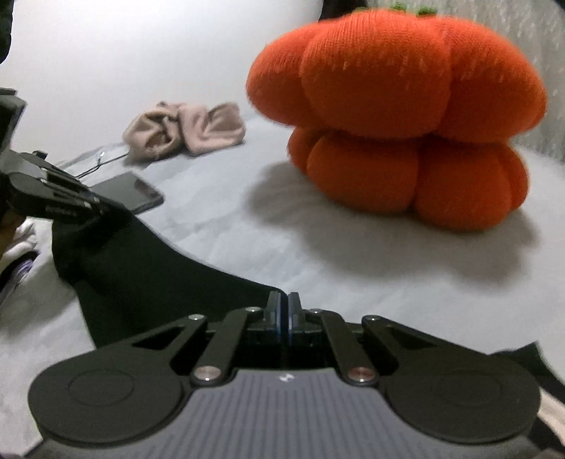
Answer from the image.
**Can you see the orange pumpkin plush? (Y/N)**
Y

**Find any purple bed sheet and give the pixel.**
No purple bed sheet visible

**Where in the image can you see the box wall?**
Not in view

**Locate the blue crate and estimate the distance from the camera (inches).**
Not visible

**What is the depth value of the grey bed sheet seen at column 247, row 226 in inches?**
Approximately 10.2 inches

